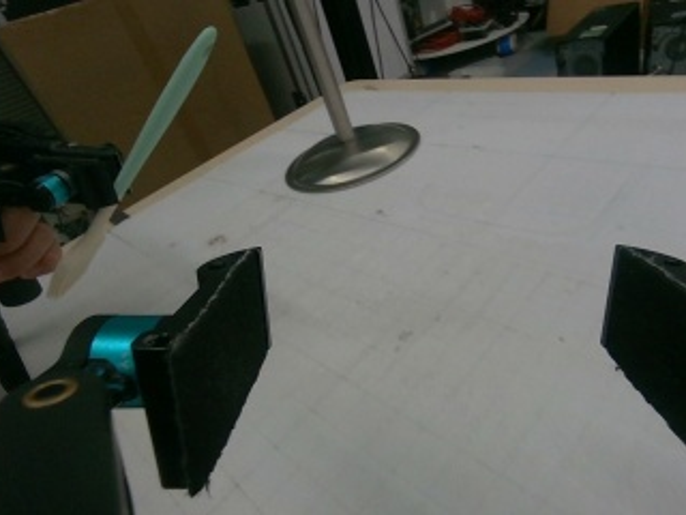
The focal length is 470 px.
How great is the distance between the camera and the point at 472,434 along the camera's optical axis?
202 millimetres

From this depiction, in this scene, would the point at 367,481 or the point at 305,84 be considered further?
the point at 305,84

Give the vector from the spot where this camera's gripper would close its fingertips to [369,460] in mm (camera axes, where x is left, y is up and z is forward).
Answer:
(7, -85, 99)

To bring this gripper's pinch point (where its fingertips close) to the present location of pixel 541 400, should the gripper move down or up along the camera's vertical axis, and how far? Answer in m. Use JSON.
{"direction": "down", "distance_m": 0.058}

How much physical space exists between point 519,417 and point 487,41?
9.580 ft

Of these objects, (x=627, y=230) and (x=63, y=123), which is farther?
(x=63, y=123)

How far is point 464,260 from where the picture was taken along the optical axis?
0.299 meters

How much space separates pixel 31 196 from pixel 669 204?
14.02 inches

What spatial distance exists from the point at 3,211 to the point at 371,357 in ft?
0.732

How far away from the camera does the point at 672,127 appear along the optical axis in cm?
34.2

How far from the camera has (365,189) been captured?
42.4cm

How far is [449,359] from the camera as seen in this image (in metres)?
0.240

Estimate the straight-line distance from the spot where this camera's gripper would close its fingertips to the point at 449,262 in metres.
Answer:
0.198

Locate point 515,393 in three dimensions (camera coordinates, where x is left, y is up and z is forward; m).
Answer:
(-0.080, -0.063, 0.210)

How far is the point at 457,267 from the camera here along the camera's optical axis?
0.970 ft

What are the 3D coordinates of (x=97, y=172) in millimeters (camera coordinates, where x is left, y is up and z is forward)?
(119, 42, 239)

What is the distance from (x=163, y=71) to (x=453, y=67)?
1785mm

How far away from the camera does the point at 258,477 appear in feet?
0.735

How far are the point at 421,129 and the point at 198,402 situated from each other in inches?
18.28

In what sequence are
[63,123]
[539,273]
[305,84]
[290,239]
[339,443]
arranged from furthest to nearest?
1. [305,84]
2. [63,123]
3. [290,239]
4. [539,273]
5. [339,443]

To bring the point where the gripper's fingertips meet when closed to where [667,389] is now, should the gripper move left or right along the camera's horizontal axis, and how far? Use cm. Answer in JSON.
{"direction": "right", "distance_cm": 3.7}

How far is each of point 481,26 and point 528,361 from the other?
9.827ft

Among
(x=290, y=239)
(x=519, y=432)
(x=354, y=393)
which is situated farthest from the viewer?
(x=290, y=239)

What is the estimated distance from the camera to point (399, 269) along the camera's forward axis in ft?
1.032

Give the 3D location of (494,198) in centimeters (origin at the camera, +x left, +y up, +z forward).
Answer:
(-11.5, 4.5, 34.4)

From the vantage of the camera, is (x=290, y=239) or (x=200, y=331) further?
(x=290, y=239)

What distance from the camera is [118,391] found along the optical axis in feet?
0.238
